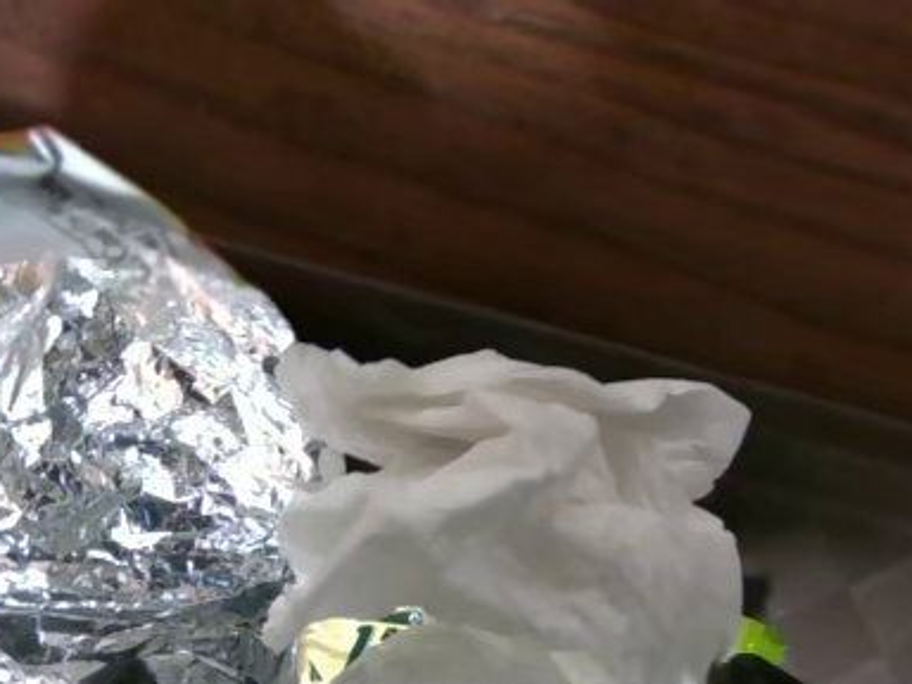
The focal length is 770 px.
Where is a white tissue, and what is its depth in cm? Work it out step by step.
Location: (526, 528)
Opposite edges: (285, 592), (740, 613)
Span in the image = √((740 − 285)² + (613 − 592)²) = 455 px
True span ≈ 5.3 cm
Distance = focal length × true span / span in the image = 770 × 5.3 / 455 = 9.0 cm
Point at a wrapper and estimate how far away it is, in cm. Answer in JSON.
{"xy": [51, 469], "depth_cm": 9.2}
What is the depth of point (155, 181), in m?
0.111
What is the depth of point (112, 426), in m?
0.091
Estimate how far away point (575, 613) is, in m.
0.086
